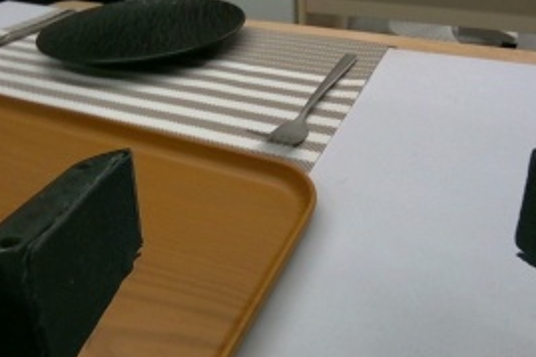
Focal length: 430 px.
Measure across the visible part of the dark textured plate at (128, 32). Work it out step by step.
Real size ~ 20.3 cm
Opposite edges: (36, 43), (244, 18)
Apparent size = sqrt((244 - 36)**2 + (43 - 18)**2) = 209 px
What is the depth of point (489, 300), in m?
0.182
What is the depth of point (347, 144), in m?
0.286
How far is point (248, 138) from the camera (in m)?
0.295
